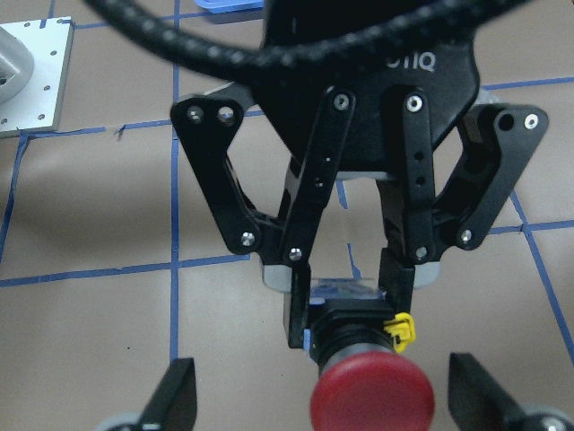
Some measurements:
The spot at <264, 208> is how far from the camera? around 58.7 centimeters
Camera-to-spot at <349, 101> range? around 13.8 centimeters
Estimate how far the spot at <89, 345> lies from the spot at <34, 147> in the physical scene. around 33.7 centimeters
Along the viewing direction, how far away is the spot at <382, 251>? around 18.7 centimeters
